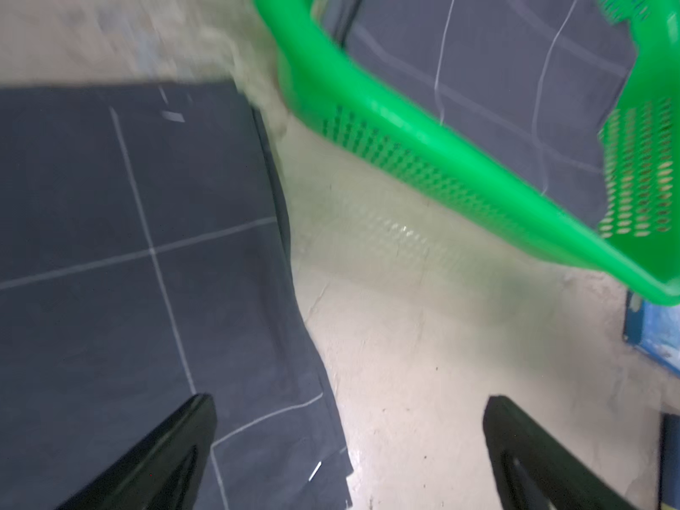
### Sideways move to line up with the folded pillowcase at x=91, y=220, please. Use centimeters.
12.6 to the left

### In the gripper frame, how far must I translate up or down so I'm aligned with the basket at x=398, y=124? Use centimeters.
7.9 up

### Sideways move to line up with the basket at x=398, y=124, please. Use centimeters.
1.6 to the right

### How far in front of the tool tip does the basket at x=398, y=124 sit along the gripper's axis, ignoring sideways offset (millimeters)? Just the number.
50

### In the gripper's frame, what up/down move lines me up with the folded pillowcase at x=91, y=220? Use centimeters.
3.7 up

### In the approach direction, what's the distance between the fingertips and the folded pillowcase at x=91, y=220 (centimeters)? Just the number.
6.5

